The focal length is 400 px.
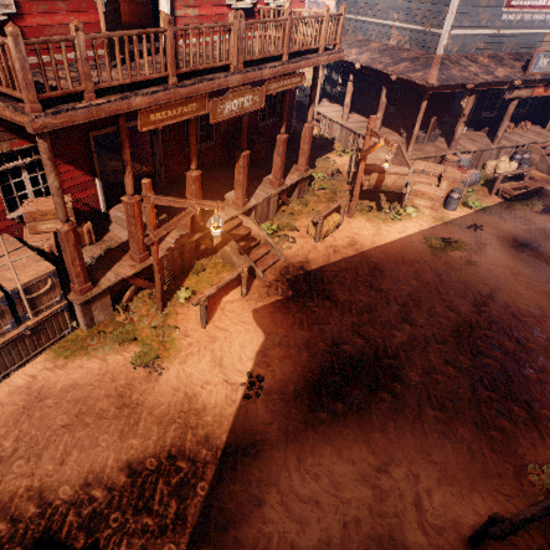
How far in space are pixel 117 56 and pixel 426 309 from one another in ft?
29.4

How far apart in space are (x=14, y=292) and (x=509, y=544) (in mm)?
9343

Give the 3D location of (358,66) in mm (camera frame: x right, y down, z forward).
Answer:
(3419, -8874, 17706)

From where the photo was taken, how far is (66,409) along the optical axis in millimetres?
7143

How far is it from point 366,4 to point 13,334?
21080mm

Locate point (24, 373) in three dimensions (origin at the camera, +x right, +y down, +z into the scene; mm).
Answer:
(-5221, 2041, 7669)

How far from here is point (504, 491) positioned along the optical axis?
6979 millimetres

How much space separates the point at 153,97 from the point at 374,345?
277 inches

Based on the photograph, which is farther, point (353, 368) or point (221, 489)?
point (353, 368)

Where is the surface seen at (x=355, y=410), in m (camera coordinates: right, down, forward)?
(1.53, 2.66, 7.92)

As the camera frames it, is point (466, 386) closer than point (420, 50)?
Yes

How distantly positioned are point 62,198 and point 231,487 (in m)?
5.96

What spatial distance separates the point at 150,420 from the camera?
23.5 ft

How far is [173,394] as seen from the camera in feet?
25.3

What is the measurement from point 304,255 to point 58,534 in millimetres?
8999

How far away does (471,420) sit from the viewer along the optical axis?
805 centimetres

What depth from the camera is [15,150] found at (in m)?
8.71

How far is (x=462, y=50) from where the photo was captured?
17309 mm

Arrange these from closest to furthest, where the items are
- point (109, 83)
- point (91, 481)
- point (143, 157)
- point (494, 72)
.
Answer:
point (91, 481) → point (109, 83) → point (143, 157) → point (494, 72)

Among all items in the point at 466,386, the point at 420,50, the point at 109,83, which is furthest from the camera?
the point at 420,50

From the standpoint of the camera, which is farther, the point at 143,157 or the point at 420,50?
the point at 420,50

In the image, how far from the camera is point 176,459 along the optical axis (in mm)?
6647

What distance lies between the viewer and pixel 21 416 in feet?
22.6
